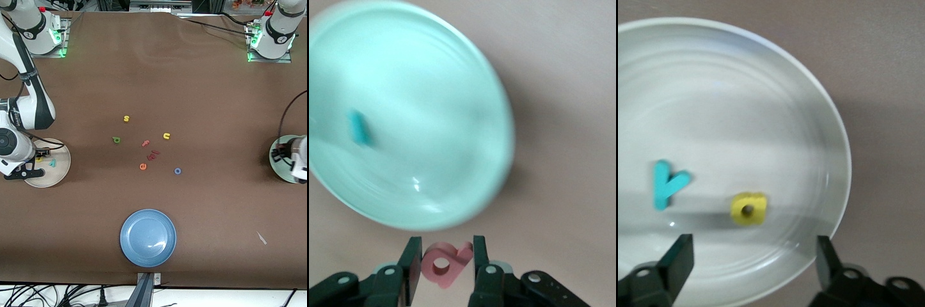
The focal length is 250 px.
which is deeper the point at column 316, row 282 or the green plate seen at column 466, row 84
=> the point at column 316, row 282
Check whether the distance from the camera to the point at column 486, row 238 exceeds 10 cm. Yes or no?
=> yes
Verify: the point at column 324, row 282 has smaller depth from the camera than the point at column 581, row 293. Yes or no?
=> yes
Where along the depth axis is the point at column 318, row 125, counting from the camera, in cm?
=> about 24.1 cm
